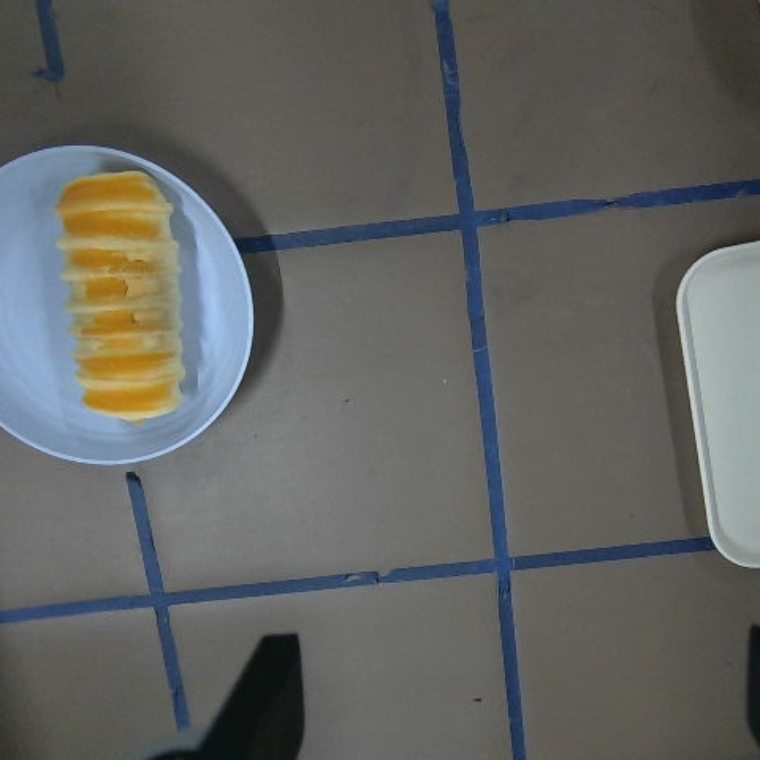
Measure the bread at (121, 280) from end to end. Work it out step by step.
Physical size ~ 14.9 cm
Endpoints: (107, 173), (141, 419)
Size in the image = sqrt((141 - 107)**2 + (419 - 173)**2) = 248 px
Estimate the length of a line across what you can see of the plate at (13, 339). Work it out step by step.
Physical size ~ 20.3 cm
Endpoints: (104, 148), (104, 463)
Size in the image = 463 - 148 = 315 px
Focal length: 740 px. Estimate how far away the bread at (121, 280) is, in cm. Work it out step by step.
Depth = focal length * physical size / size in the image = 740 * 14.9 / 248 = 44.5 cm
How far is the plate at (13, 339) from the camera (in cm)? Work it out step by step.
Depth = focal length * physical size / size in the image = 740 * 20.3 / 315 = 47.7 cm
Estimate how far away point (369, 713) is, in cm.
54.6
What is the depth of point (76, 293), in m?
0.442
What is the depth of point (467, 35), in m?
0.448
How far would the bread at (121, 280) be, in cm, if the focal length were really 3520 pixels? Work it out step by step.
Depth = focal length * physical size / size in the image = 3520 * 14.9 / 248 = 211.5 cm
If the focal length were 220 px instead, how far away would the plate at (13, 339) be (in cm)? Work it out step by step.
Depth = focal length * physical size / size in the image = 220 * 20.3 / 315 = 14.2 cm
